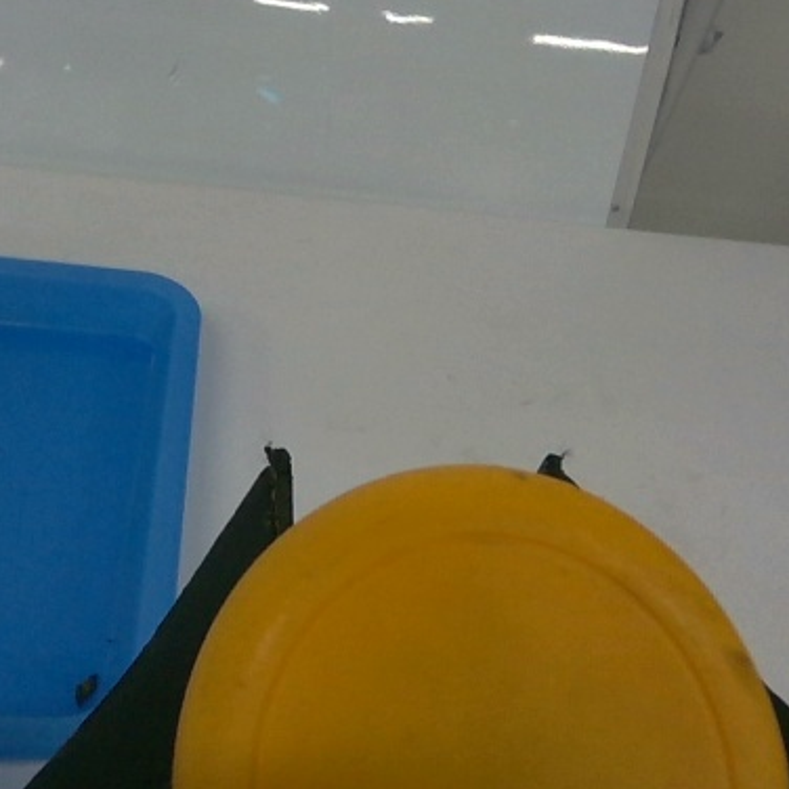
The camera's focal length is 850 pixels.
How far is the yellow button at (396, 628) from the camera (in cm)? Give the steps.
Actual size ~ 4.1 cm
Opposite edges: (212, 628), (735, 628)
Apparent size = 735 - 212 = 523 px
Depth = focal length * actual size / apparent size = 850 * 4.1 / 523 = 6.7 cm
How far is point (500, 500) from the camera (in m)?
0.067
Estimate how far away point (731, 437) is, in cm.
51.2
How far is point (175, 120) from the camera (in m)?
0.613
